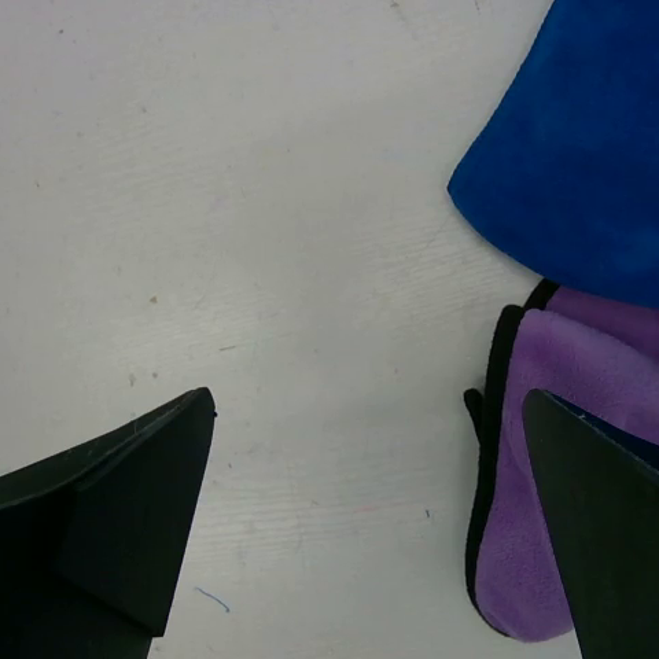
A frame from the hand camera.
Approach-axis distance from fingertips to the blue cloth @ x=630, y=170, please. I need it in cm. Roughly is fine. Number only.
13
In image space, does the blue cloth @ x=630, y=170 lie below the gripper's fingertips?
nope
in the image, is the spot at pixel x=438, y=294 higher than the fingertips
yep
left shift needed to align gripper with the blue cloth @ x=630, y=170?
nope
